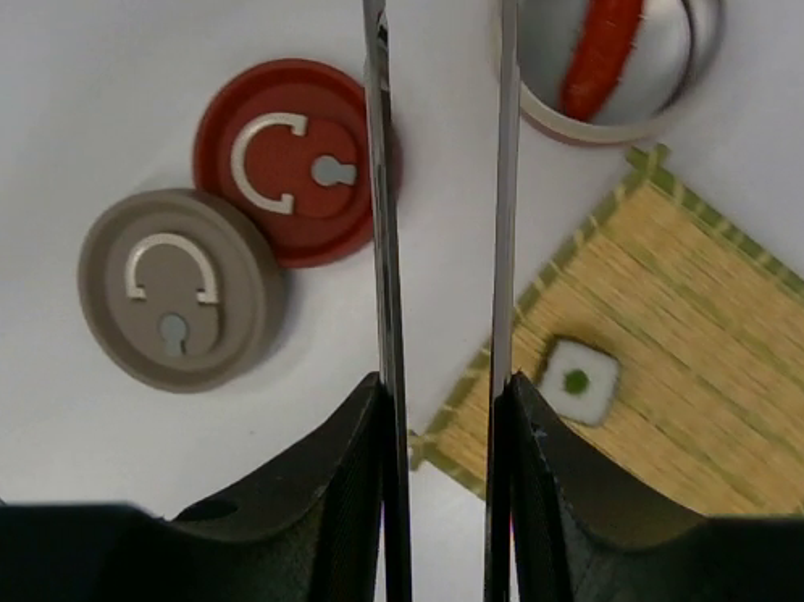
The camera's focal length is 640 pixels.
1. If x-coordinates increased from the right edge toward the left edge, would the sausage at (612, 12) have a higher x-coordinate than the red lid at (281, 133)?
no
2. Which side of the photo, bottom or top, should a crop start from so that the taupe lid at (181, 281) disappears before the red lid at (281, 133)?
bottom
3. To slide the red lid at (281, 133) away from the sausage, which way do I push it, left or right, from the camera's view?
left
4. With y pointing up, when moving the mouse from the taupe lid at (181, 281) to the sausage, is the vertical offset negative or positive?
positive
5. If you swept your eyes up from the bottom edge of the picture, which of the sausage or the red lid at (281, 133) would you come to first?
the red lid
